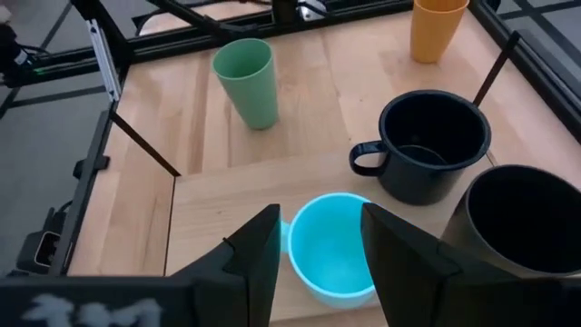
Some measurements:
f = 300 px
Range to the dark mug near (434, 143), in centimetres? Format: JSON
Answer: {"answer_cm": 35.5}
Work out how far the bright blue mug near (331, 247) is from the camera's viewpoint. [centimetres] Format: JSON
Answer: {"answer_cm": 30.4}
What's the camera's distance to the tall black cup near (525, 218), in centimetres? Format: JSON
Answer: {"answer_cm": 22.8}
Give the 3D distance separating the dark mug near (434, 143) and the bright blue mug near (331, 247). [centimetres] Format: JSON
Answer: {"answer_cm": 18.0}
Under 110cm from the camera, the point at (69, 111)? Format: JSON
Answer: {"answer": false}
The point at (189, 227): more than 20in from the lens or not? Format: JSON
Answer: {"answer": false}
